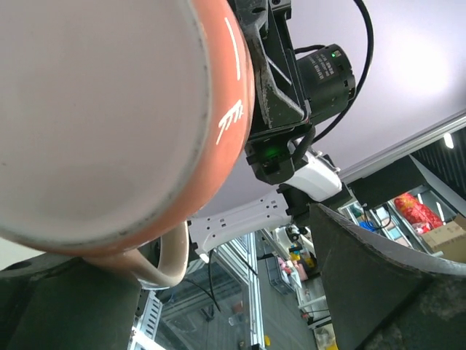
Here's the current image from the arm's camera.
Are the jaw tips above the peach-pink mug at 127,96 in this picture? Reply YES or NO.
NO.
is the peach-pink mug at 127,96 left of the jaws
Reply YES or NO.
YES.
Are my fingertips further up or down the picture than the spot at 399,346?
Up.
